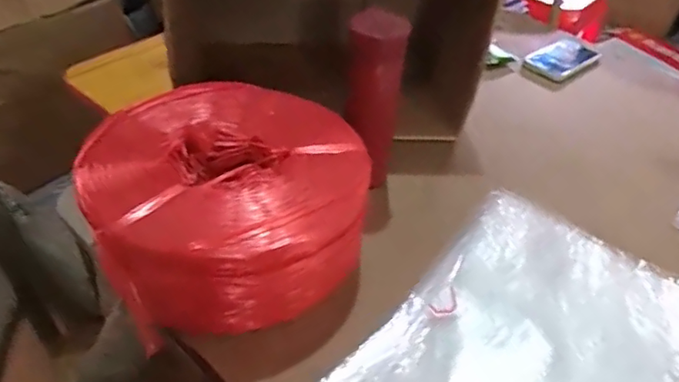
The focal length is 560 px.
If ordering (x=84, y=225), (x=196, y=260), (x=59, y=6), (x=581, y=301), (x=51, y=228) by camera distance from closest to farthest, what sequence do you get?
(x=196, y=260) < (x=581, y=301) < (x=84, y=225) < (x=51, y=228) < (x=59, y=6)

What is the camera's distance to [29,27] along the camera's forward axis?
127.3 cm

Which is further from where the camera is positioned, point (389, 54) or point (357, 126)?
point (357, 126)

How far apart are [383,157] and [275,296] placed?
28.0cm

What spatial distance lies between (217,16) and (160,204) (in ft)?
1.352

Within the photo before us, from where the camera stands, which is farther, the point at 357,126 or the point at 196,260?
the point at 357,126

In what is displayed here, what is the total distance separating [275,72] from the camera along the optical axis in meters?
0.953

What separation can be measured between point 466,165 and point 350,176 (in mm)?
320

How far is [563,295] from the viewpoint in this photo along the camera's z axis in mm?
577

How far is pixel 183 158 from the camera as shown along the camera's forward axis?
1.885 ft

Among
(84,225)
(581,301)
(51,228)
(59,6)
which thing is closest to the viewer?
(581,301)

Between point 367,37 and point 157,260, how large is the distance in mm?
315

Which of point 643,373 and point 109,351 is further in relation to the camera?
point 109,351

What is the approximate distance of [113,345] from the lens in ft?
1.948

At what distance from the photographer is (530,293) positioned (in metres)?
0.574

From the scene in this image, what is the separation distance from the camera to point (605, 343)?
0.542m

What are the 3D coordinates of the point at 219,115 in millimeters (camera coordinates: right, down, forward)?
(-133, -84, 620)

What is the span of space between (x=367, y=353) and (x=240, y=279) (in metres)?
0.137

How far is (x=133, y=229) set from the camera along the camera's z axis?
49.8cm

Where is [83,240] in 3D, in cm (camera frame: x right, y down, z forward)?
(-29.2, 5.7, 63.8)

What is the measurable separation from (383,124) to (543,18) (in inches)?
44.20

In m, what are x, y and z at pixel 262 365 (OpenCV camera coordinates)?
(-0.087, 0.199, 0.637)

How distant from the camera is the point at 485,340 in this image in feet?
1.749
